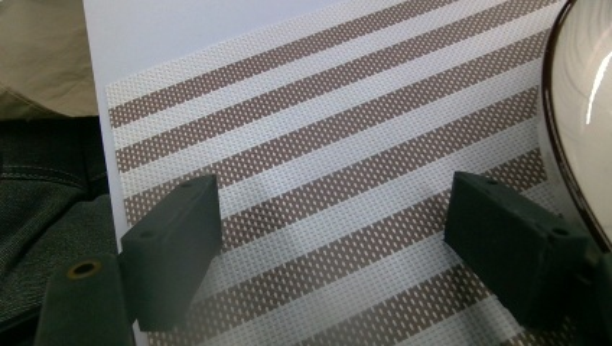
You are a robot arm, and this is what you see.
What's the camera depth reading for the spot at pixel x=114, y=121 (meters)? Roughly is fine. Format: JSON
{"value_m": 0.13}
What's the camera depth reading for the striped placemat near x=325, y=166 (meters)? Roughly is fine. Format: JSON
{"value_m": 0.12}
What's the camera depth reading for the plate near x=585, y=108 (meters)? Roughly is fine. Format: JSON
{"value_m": 0.11}
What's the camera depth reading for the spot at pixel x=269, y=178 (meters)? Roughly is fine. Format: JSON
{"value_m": 0.12}
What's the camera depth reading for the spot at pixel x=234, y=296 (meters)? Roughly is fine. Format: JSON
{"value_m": 0.10}
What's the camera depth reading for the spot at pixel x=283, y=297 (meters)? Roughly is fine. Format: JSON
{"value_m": 0.10}
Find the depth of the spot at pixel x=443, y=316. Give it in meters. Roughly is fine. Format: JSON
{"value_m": 0.09}
